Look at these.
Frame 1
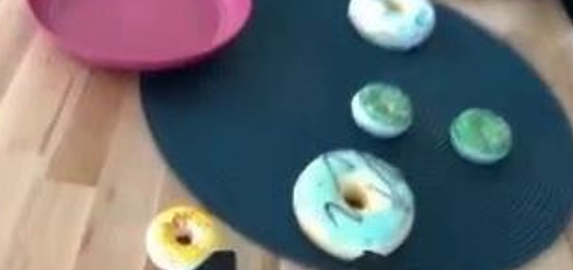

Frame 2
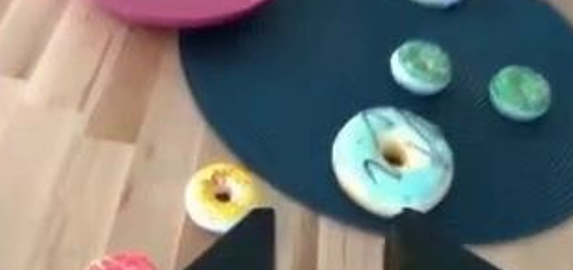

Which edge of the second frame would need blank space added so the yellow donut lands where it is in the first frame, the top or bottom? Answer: Top
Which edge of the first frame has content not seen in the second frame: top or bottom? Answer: Top
